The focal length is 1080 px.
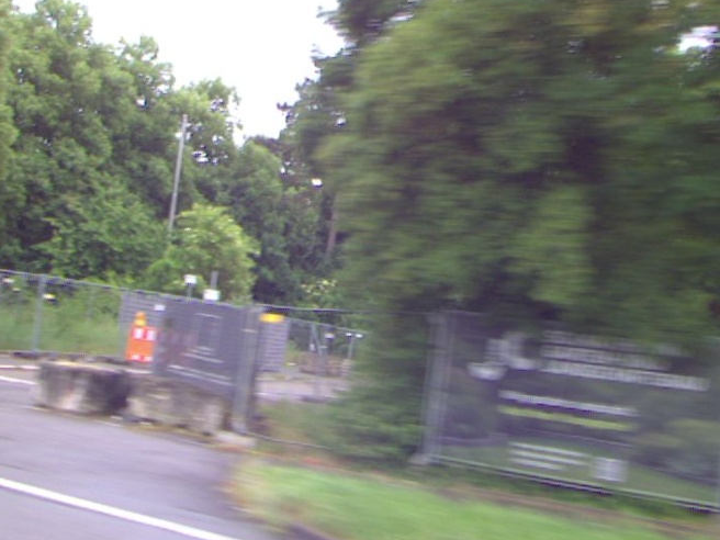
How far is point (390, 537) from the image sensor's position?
820 centimetres

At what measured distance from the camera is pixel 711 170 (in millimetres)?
11341

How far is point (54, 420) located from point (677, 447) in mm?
8446

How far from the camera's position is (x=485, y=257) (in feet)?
38.4

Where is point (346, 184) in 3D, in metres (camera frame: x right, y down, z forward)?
(-0.18, -0.93, 12.51)

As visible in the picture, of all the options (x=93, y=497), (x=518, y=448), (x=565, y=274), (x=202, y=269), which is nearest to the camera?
(x=93, y=497)

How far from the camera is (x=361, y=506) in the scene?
8671mm

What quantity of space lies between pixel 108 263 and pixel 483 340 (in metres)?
36.7

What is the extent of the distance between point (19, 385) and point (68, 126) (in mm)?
33050

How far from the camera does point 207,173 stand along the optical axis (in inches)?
2354

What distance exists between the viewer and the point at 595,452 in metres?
12.3

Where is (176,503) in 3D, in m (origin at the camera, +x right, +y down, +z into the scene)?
(-1.69, 2.05, 9.69)

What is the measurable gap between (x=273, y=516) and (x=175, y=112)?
1992 inches

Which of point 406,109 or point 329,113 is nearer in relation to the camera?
point 406,109

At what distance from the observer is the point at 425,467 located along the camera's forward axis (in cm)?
1301

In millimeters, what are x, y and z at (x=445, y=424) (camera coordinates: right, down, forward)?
(1023, 1805, 13126)

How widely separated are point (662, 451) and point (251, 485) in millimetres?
4747

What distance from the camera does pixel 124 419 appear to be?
16549 mm

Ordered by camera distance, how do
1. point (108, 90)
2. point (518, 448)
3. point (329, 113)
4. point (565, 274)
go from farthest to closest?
1. point (108, 90)
2. point (329, 113)
3. point (518, 448)
4. point (565, 274)

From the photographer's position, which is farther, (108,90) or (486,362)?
(108,90)

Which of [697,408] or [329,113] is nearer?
[697,408]

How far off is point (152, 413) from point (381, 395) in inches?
159

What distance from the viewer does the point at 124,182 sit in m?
53.4
